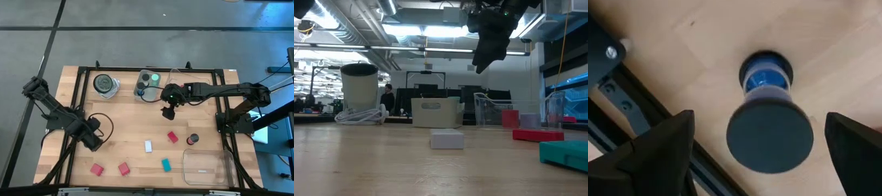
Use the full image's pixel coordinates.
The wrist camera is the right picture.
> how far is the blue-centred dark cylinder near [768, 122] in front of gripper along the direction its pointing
about 1.7 centimeters
